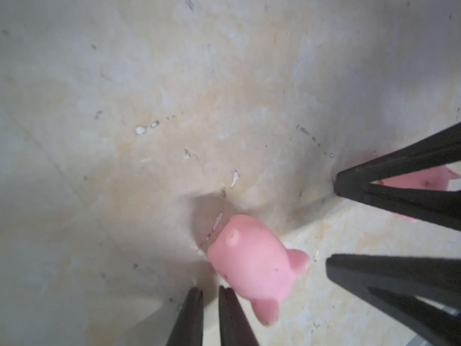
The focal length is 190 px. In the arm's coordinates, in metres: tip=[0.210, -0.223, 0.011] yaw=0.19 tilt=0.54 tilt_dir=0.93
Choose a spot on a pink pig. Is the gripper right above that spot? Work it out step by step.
Pink pig: at (259, 267)
Spot straight below the gripper: (204, 290)
Error right in the image ~ 0.011 m
Error up in the image ~ 0.022 m
Image right, in the arm's axes = (cos(yaw), sin(yaw)) = (cos(0.19), sin(0.19)) = (0.982, 0.189)
Image up, in the arm's axes = (-sin(yaw), cos(yaw)) = (-0.189, 0.982)
Move = error right * image right + error up * image up = 0.011 * (0.982, 0.189) + 0.022 * (-0.189, 0.982) = (0.007, 0.024) m
Target = tip + move = (0.210, -0.223) + (0.007, 0.024) = (0.217, -0.199) m
Distance to move = sqrt(0.007**2 + 0.024**2) = 0.025 m
Lined up (within 0.02 m)? 0.025 >= 0.02, so no
